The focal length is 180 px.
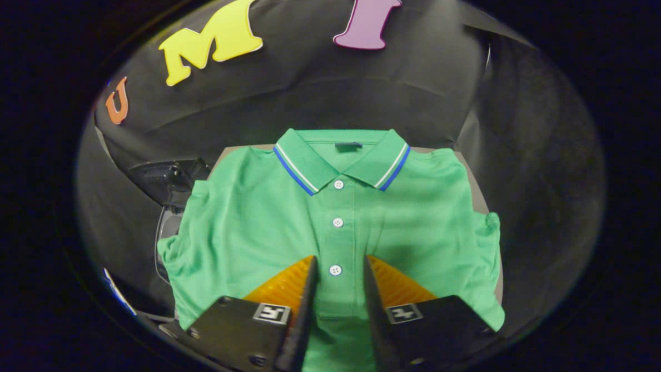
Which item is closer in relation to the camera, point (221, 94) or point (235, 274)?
point (235, 274)

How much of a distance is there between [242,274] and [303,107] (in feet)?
1.807

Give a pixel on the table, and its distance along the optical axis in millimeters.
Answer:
(478, 201), 147 millimeters

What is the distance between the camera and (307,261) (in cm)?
11.4

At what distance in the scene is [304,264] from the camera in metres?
0.110

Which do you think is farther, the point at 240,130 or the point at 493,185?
the point at 240,130

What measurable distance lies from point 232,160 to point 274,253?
0.133 metres

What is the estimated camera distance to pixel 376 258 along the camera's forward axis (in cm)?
11.4

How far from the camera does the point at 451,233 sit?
4.61 inches

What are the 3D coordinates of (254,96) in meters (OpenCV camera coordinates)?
(-0.242, -0.320, 0.455)

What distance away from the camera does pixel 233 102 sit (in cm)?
45.4

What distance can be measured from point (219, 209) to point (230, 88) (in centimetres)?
49.8

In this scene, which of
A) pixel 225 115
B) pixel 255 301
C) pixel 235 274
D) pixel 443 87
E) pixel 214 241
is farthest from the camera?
pixel 225 115

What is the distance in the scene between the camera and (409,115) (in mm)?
494

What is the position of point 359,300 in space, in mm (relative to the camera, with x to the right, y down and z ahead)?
(18, 87, 94)

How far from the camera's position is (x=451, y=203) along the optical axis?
0.435 ft

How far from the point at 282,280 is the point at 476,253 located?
5.95 inches

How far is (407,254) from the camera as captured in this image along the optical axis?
0.114 metres
